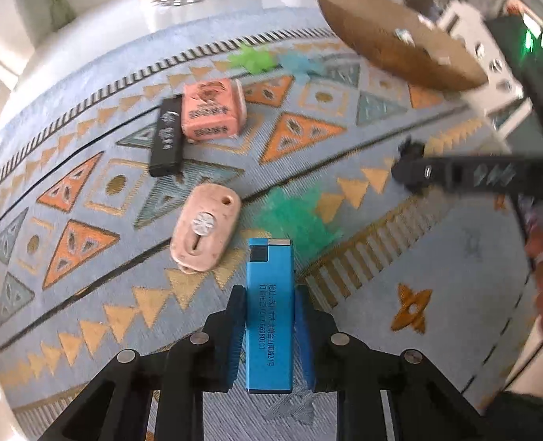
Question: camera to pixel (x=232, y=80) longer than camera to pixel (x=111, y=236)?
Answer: Yep.

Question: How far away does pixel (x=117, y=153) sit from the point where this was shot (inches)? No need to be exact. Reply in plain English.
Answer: The camera is 7 in from pixel (x=117, y=153).

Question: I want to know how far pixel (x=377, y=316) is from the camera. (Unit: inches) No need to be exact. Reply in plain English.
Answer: 5 in, roughly.

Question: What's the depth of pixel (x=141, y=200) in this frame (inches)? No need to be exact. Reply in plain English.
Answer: The camera is 6 in from pixel (x=141, y=200).

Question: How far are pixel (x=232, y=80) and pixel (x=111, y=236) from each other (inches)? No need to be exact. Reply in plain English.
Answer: Approximately 6 in.

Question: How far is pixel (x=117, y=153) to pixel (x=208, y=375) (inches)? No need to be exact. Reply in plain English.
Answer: It comes to 7 in.

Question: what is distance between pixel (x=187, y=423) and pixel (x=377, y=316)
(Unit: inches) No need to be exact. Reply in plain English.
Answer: Just about 5 in.

